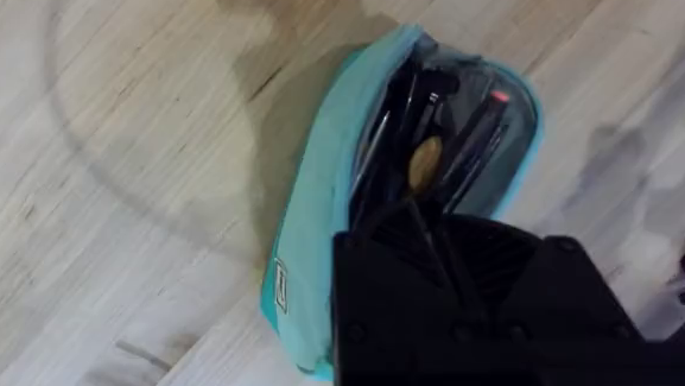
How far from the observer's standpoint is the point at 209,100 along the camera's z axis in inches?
11.11

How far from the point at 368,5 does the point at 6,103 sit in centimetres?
23.7

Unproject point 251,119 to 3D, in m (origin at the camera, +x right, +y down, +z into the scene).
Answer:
(-0.062, -0.050, 0.291)

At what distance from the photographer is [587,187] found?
366 millimetres

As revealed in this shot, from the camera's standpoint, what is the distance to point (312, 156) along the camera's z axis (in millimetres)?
256

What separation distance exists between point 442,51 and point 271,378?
274mm

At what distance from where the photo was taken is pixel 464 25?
308 mm

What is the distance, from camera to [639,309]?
41.4cm

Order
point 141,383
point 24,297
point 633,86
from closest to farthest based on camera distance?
1. point 24,297
2. point 141,383
3. point 633,86

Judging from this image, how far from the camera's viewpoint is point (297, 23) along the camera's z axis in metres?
0.282

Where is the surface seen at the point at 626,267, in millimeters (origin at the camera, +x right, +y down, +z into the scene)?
(254, 67, 398)

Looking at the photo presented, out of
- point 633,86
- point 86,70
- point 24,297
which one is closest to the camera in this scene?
point 86,70

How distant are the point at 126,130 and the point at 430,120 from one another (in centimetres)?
20.0

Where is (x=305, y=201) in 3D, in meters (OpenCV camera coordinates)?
(-0.022, 0.005, 0.252)

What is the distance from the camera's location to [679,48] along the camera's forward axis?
35.1 centimetres

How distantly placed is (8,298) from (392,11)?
0.326 metres

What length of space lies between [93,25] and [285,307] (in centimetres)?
21.2

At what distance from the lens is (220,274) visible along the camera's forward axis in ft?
1.031

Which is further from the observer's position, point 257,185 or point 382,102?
point 257,185

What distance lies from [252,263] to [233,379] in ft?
0.326

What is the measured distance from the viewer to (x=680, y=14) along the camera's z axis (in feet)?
1.128

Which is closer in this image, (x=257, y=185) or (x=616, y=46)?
(x=257, y=185)

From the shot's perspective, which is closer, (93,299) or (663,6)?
(93,299)
